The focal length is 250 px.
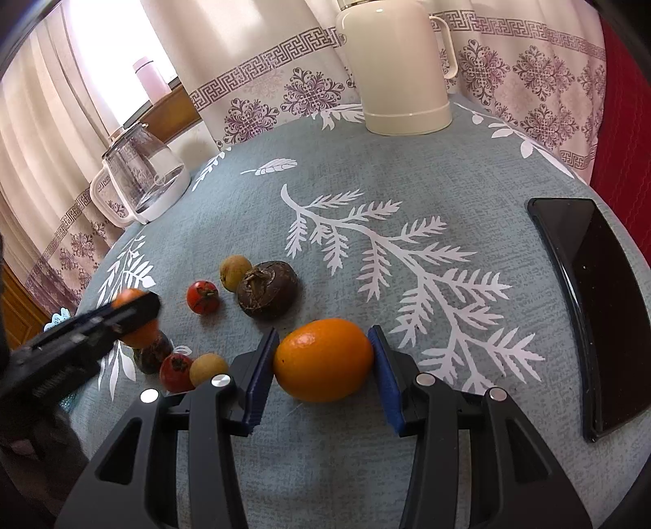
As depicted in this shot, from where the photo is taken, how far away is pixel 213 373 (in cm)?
12.5

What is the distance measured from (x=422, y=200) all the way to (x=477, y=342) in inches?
4.59

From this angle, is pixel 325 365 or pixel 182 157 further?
pixel 182 157

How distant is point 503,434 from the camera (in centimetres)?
4.4

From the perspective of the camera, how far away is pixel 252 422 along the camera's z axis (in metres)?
0.066

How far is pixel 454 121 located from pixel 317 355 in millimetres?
324

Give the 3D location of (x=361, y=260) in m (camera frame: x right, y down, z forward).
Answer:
(0.025, -0.005, 0.160)

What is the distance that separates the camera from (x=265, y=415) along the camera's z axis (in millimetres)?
115

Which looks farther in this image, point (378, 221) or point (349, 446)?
point (378, 221)

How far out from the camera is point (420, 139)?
24.1 cm

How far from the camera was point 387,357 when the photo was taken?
0.091 metres

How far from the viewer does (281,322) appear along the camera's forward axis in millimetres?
152

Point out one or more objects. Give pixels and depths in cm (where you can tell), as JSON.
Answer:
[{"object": "round blue-grey leaf-print tablecloth", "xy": [407, 170], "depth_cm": 20.9}, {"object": "sheer pale curtains", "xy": [77, 82]}]

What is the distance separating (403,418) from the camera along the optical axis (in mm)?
62

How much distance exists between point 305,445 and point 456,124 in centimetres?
35.3

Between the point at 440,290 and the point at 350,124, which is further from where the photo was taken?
the point at 350,124

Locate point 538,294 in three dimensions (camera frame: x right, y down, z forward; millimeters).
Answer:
(120, 15, 101)

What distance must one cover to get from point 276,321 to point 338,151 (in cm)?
21.7
